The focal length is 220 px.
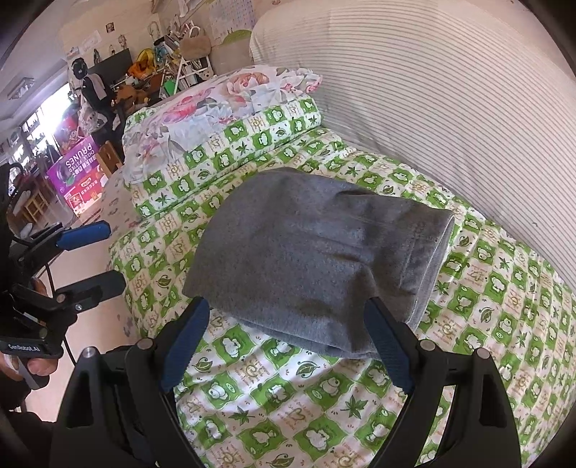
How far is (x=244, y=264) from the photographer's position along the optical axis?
0.849 ft

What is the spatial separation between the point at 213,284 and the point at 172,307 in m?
0.09

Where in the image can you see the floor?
[94, 324]

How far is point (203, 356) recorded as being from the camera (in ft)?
0.76

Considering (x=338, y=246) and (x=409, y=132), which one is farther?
(x=409, y=132)

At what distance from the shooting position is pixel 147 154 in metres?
0.33

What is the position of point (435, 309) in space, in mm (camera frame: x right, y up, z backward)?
(188, -91, -222)

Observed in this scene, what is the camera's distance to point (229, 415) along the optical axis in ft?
0.61

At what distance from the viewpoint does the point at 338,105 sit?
0.46 meters

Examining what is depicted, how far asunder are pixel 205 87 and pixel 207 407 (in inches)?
21.17

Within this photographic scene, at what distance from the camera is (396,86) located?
32.1cm

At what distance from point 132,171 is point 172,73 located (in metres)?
1.51

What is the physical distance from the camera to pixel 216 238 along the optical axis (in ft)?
0.94

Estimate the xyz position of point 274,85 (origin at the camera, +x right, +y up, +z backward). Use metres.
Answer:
(-0.022, 0.305, -0.370)

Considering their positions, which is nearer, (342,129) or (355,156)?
(355,156)

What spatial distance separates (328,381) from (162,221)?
378 mm

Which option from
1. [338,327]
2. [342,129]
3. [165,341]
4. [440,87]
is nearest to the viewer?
[165,341]

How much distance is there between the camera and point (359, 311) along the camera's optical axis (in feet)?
0.65
